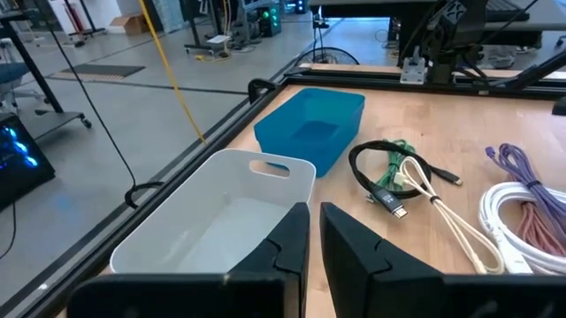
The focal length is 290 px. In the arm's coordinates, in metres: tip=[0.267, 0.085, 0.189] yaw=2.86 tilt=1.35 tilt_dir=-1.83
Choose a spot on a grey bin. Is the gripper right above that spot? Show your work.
Grey bin: at (221, 220)
Going straight down, the gripper lands: below the image
Error right in the image: about -0.109 m
Error up in the image: about 0.191 m
Image right, in the arm's axes = (cos(yaw), sin(yaw)) = (cos(2.86), sin(2.86)) = (-0.961, 0.278)
Image up, in the arm's axes = (-sin(yaw), cos(yaw)) = (-0.278, -0.961)
Move = error right * image right + error up * image up = -0.109 * (-0.961, 0.278) + 0.191 * (-0.278, -0.961) = (0.052, -0.214) m
Target = tip + move = (0.267, 0.085) + (0.052, -0.214) = (0.319, -0.129) m
Length of the move = sqrt(0.052^2 + (-0.214)^2) = 0.220 m
Lined up (within 0.02 m)? 0.220 >= 0.02, so no
